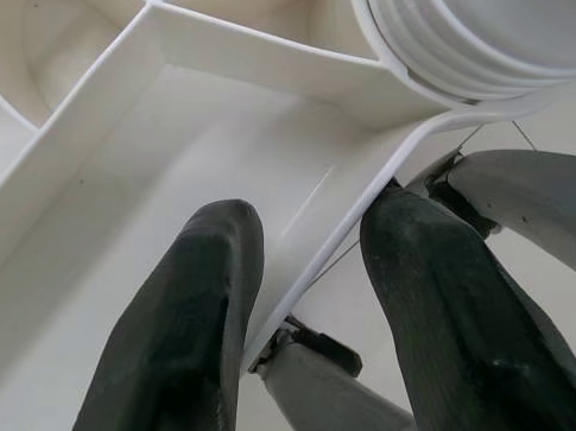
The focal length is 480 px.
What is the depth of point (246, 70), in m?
0.123
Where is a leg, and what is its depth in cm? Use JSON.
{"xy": [469, 321], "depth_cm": 6.1}
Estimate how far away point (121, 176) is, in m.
0.128
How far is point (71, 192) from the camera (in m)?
0.127
